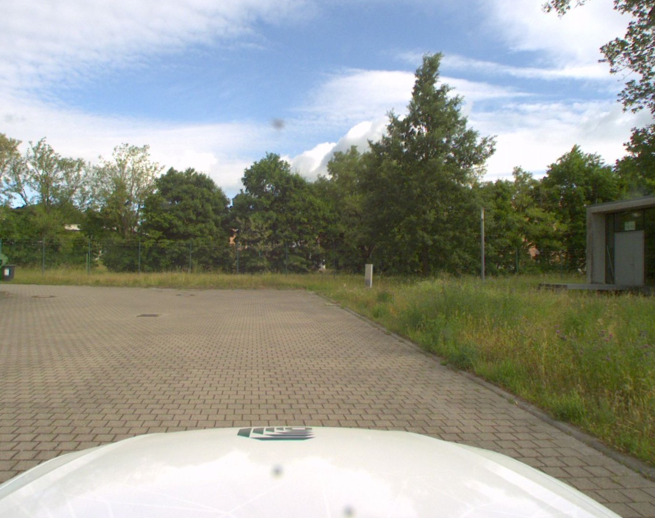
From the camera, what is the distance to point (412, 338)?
855 centimetres

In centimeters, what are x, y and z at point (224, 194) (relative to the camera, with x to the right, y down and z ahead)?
(-1058, -639, 4478)

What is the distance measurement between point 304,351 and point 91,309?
29.0 ft

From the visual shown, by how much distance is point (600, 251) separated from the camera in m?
26.0

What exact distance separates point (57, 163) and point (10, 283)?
2338cm

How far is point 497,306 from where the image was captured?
793 centimetres

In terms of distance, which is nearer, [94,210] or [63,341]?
[63,341]

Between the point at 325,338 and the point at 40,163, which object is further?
the point at 40,163

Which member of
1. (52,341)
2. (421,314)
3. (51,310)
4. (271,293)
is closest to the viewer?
(52,341)

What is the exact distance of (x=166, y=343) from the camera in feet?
26.2

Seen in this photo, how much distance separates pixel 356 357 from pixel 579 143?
48812 millimetres

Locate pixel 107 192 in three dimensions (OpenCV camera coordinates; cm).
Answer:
(-2020, -598, 3941)

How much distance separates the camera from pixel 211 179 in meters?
41.9

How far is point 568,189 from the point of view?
4569cm

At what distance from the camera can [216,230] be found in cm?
4037

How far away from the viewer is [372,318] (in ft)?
36.7

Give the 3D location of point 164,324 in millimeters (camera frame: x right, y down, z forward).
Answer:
(-3973, 1563, 10584)

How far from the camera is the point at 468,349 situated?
645 centimetres

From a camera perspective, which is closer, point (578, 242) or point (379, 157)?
point (379, 157)

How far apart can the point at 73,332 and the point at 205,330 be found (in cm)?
274

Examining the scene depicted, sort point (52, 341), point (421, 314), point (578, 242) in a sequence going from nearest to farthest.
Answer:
1. point (52, 341)
2. point (421, 314)
3. point (578, 242)

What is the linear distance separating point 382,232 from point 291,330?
1799 centimetres

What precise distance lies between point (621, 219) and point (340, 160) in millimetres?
23057
